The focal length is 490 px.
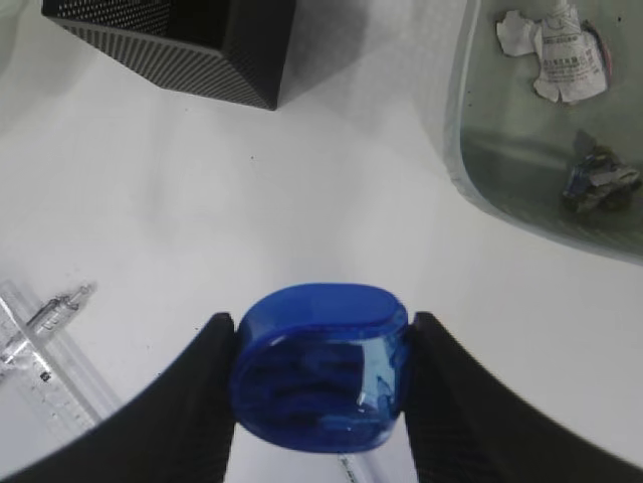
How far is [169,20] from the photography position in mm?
278

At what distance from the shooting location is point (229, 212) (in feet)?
0.95

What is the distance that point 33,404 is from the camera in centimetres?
30.2

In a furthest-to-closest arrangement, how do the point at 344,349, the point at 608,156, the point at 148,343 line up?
the point at 148,343
the point at 608,156
the point at 344,349

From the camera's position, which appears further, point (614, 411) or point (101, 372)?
point (101, 372)

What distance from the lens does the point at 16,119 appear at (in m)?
0.30

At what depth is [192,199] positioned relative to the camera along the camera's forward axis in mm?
291

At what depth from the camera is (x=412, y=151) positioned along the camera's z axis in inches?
11.02

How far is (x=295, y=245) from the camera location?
0.29 m

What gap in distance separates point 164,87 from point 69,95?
6.0 cm

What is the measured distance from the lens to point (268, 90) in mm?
262

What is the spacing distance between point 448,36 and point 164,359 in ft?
0.81

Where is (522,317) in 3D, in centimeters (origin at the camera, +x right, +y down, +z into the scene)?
(11.1, 5.3, 27.6)

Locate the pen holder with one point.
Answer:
(181, 40)

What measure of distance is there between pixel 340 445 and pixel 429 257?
0.18 m

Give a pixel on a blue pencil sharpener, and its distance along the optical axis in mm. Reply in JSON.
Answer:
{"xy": [319, 367], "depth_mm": 100}

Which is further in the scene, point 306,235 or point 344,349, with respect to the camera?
point 306,235

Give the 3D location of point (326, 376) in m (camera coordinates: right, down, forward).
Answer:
(0.001, 0.032, 0.102)

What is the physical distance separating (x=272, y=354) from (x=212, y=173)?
207mm
